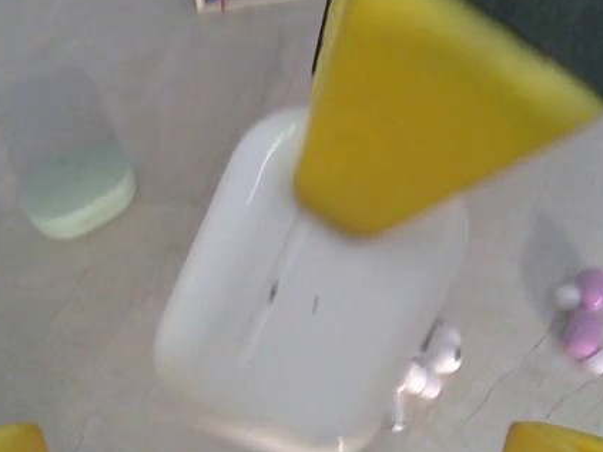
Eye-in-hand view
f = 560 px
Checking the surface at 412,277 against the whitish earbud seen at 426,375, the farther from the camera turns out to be the whitish earbud seen at 426,375.
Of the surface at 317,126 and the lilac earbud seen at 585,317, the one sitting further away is the lilac earbud seen at 585,317.
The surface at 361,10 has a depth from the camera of 6.8 centimetres.
